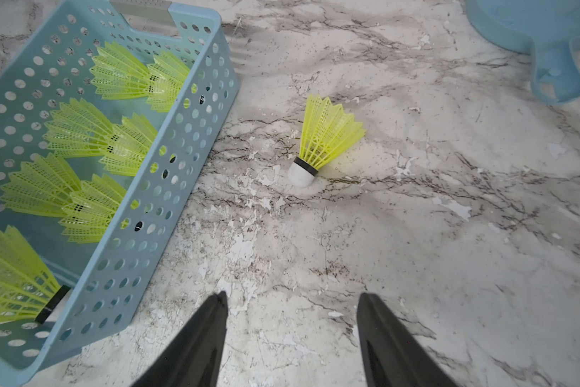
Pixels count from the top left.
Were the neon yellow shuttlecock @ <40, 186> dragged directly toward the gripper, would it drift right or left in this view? Right.
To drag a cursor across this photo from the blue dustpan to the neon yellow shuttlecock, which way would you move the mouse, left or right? Left.
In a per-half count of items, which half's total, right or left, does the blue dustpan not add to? Left.
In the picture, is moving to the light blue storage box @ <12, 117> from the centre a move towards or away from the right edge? Away from.
